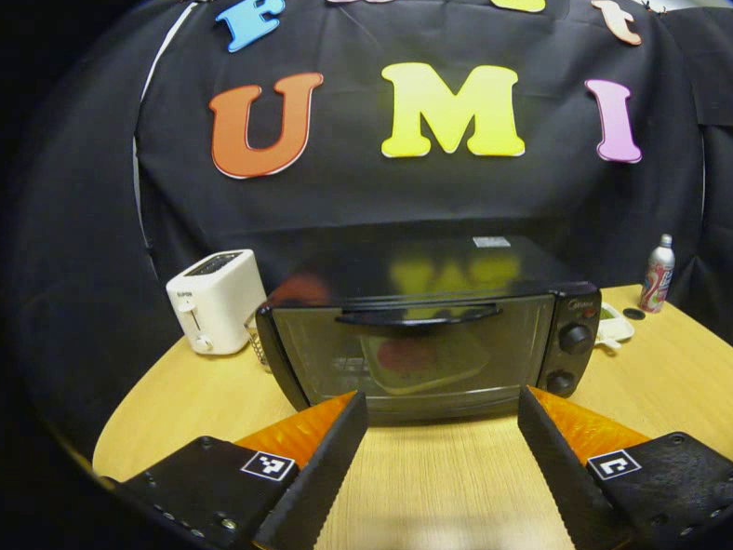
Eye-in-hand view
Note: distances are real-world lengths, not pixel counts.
Work out how far the point at (308, 284) is from the point at (617, 222). ~774 millimeters
Can you tell how far the point at (589, 87) is from the camera? The point at (589, 87) sits about 446 millimeters away.
depth check: the point at (576, 306) beyond the point at (572, 253)? Return a boolean. false
Camera distance of the point at (584, 100)? Around 466 millimeters.
Order the point at (308, 284) and the point at (244, 161) by distance to the camera: which is closest? It's the point at (308, 284).
the depth at the point at (617, 222)? Approximately 564 millimeters.
